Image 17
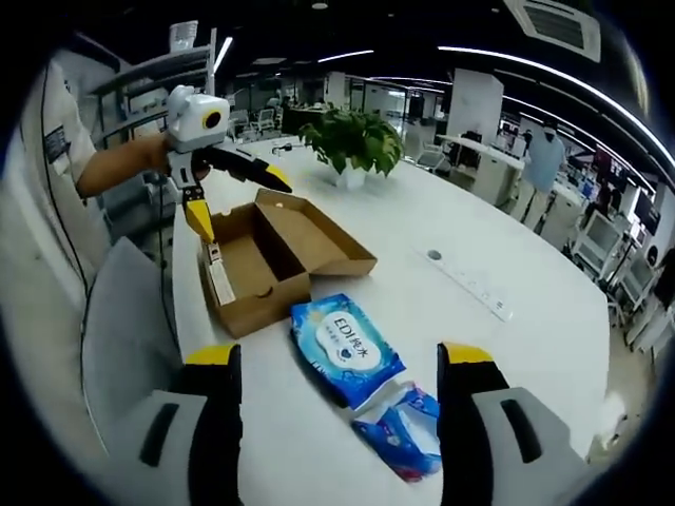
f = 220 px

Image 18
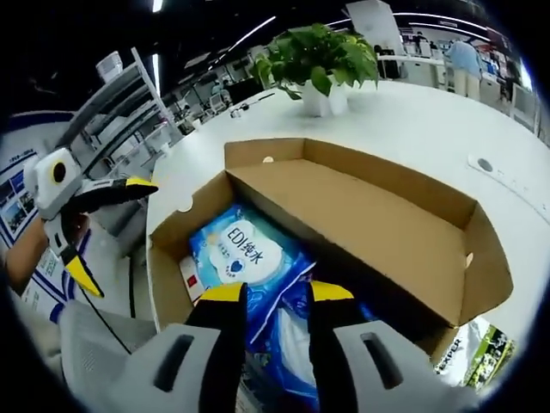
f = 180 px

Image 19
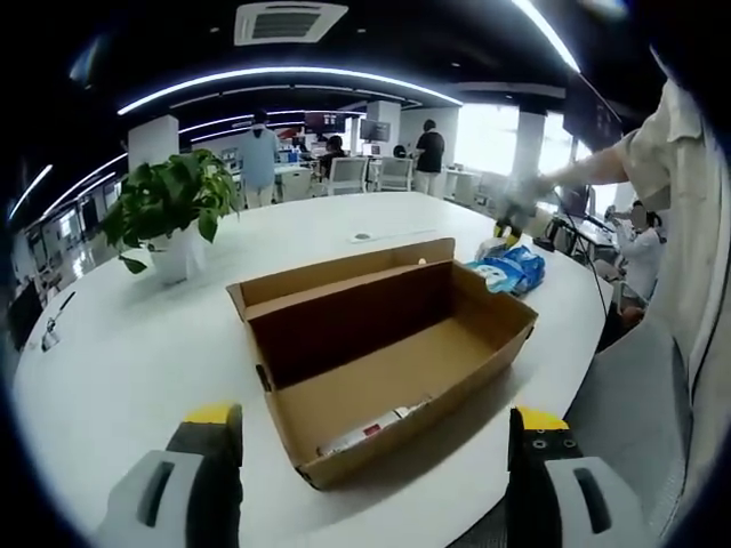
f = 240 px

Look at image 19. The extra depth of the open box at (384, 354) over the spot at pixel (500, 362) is 7 cm.
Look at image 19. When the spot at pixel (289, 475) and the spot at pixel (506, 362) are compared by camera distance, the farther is the spot at pixel (506, 362).
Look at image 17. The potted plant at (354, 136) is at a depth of 65 cm.
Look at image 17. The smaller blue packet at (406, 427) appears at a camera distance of 19 cm.
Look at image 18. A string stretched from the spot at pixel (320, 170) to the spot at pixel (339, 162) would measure 3 cm.
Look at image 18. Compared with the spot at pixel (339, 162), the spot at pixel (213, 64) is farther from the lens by 419 cm.
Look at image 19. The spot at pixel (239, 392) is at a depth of 24 cm.
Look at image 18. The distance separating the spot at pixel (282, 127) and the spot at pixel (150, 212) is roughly 51 cm.
